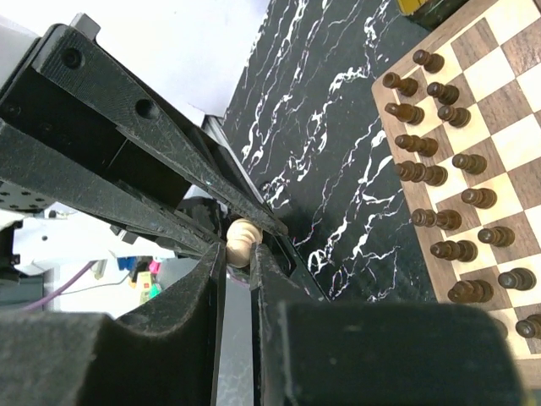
What's the camera depth reading for the point at column 138, row 315? Answer in millimetres. Leave out the unit.
77

Is the distance from the camera to the point at column 232, row 48 greater than the distance to the point at column 362, row 172? True or false?
True

Depth estimate for the point at column 292, row 127, please. Answer in millimetres. Leave out the unit.
533

Tell me the distance from the viewpoint to the point at column 4, row 127. Answer in millimetres. Leave out the unit.
135

Tell me how far into the scene the point at column 152, row 211 sits, measured from the camera. Answer in millimetres. Leave out the unit.
158

Next, the distance between the point at column 232, row 48 and the point at column 138, row 315. Answer in millimetres. Leave out the unit.
702

